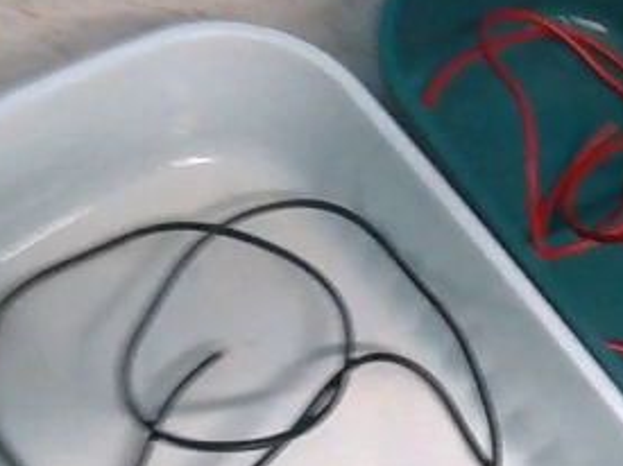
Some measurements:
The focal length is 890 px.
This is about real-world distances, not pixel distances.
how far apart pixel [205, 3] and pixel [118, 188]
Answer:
roughly 9.9 centimeters
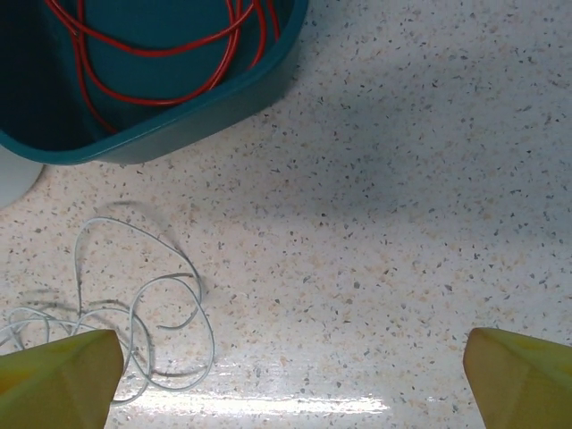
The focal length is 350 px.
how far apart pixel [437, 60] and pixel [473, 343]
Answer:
roughly 16.7 centimeters
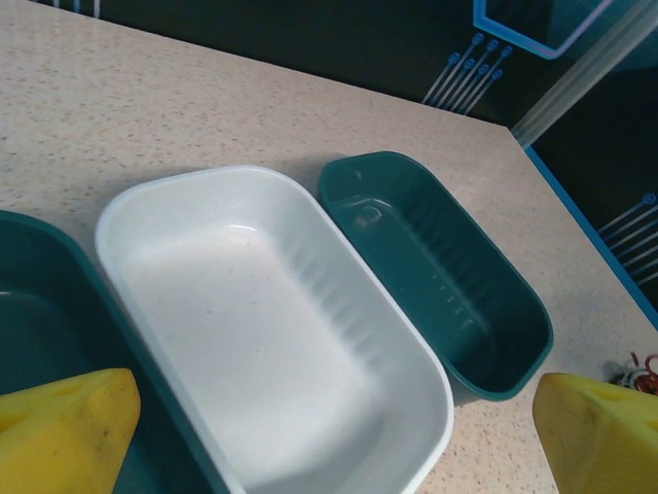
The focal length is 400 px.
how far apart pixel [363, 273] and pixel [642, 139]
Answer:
roughly 66.1 centimeters
